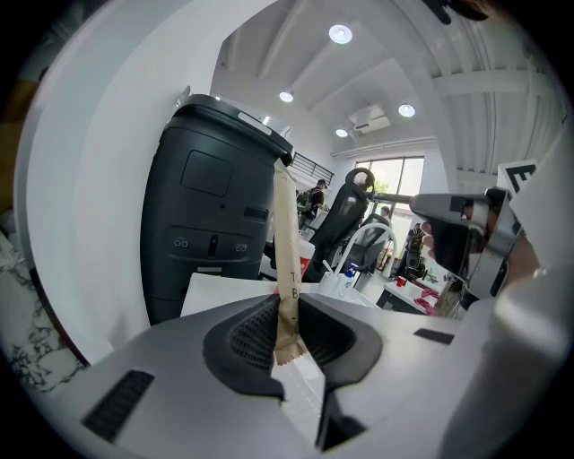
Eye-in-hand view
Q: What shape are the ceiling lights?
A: Round
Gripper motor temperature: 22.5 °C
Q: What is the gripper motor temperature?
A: The gripper motor temperature is 22.5 °C.
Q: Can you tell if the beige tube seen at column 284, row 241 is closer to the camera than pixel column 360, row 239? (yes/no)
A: yes
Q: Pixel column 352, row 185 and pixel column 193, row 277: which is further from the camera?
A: pixel column 352, row 185
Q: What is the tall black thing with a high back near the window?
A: It looks like an office or gaming chair.
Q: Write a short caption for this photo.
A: A robot gripper holds a slim beige item in a bright white room with people in the background.
